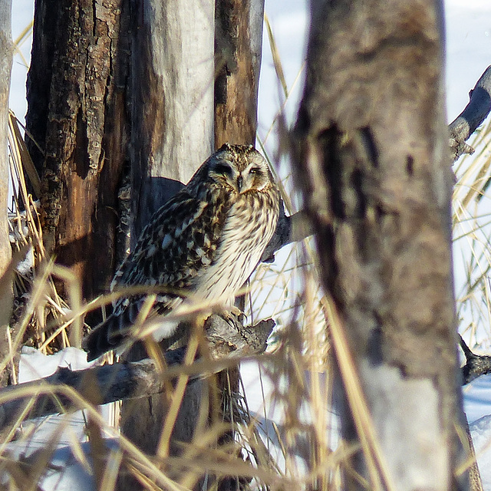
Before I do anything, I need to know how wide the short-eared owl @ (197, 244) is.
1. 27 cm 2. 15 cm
2
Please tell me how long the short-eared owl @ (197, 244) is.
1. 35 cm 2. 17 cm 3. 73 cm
1
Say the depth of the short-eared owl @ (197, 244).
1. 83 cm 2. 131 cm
2
